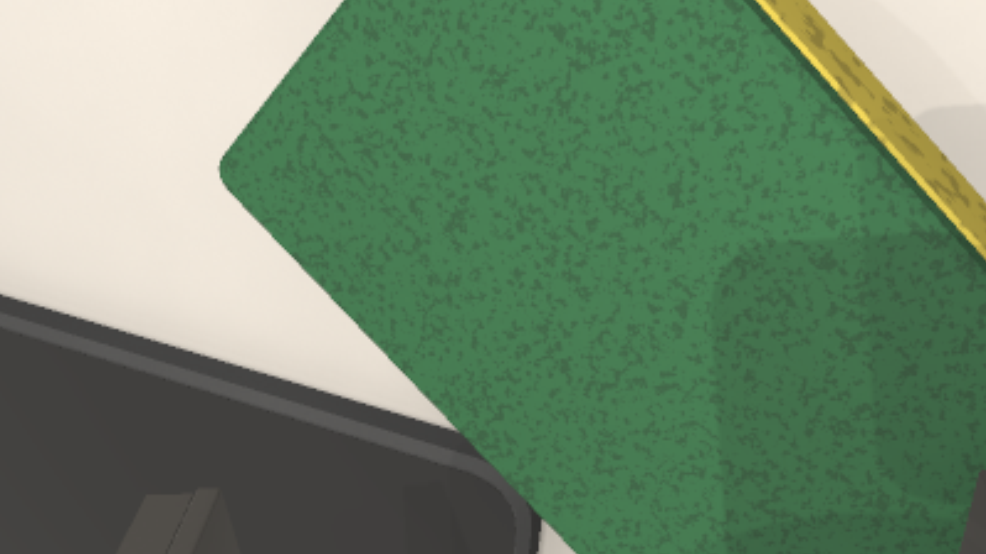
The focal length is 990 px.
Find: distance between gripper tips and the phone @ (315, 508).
8.0 cm
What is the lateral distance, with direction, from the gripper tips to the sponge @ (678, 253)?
right 0.8 cm
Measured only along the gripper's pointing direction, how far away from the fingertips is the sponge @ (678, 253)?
1.9 cm
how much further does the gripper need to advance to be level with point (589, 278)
2.1 cm
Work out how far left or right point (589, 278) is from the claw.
left 0.1 cm
